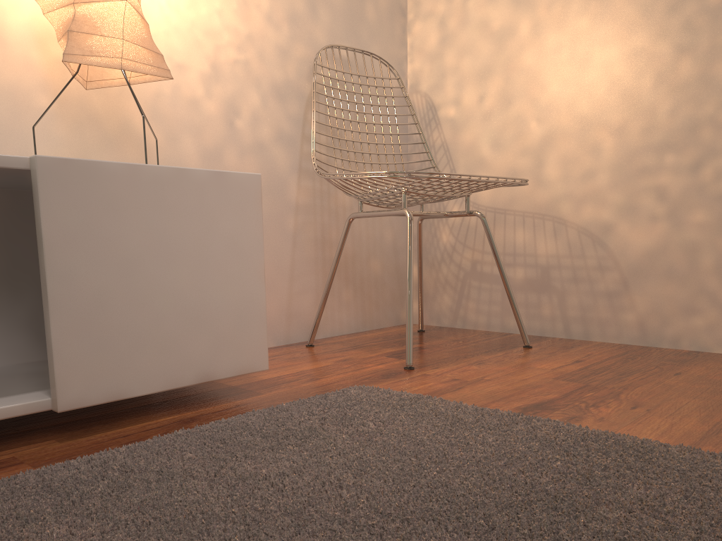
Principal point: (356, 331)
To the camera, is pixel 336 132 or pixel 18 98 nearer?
pixel 18 98

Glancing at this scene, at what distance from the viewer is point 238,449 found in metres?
0.88

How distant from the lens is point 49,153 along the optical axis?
53.4 inches

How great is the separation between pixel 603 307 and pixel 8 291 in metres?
1.54

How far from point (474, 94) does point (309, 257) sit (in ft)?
2.52

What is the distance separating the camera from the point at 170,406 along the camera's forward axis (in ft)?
3.91

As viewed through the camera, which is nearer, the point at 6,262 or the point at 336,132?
the point at 6,262

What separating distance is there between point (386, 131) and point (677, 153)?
92 centimetres

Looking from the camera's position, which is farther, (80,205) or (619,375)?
(619,375)

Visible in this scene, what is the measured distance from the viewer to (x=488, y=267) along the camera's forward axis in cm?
207

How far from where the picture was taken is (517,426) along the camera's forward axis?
95 centimetres

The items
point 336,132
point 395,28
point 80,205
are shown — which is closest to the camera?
point 80,205

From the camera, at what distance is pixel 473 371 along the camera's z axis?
4.79 feet

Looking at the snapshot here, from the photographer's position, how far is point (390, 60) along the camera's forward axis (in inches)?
84.0

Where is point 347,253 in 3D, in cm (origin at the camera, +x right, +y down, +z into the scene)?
(-3, -26, 206)

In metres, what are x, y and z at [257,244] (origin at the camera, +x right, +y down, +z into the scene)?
(-0.19, -0.17, 1.22)

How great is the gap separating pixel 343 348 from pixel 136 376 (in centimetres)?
83

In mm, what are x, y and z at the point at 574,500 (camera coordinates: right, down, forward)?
(241, 188, 688)

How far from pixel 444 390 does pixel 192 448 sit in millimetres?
577

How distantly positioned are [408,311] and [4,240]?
88 centimetres

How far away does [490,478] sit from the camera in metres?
0.75

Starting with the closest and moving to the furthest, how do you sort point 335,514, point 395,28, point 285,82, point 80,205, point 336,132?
1. point 335,514
2. point 80,205
3. point 285,82
4. point 336,132
5. point 395,28

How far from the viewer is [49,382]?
1.10 metres
